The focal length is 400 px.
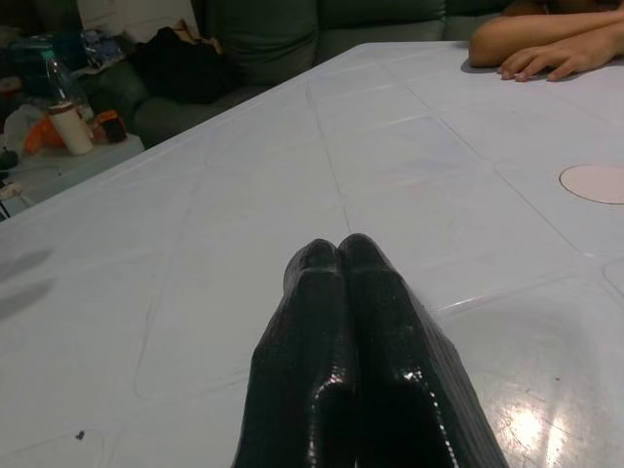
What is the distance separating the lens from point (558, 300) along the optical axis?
0.592 ft

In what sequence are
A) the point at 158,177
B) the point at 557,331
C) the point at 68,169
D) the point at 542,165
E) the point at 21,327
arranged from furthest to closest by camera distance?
1. the point at 68,169
2. the point at 158,177
3. the point at 542,165
4. the point at 21,327
5. the point at 557,331

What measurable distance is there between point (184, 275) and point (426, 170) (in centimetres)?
18.7

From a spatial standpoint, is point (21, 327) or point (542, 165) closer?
point (21, 327)

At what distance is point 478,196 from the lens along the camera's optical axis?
25.8 cm

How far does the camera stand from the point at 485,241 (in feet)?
0.726

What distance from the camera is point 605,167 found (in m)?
0.265

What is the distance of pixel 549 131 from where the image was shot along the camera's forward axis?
323 mm

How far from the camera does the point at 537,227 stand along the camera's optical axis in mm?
224

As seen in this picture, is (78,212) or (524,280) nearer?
(524,280)

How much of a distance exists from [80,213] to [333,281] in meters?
0.313

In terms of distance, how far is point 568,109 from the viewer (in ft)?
1.162

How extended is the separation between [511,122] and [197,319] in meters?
0.310

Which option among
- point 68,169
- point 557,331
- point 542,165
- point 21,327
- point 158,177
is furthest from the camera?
point 68,169

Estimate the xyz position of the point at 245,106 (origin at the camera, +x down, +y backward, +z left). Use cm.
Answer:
(-15.1, -48.6, 8.2)

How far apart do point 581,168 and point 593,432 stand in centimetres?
19.6

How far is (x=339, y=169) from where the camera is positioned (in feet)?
1.042

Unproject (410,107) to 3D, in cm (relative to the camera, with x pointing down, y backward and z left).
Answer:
(-12.6, -40.9, -10.2)

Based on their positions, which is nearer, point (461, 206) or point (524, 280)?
point (524, 280)

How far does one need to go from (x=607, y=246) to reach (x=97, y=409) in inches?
10.06

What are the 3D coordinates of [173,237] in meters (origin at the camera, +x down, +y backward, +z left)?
(0.005, -0.270, 0.095)

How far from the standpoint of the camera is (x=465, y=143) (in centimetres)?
32.2

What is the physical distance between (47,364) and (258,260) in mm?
116
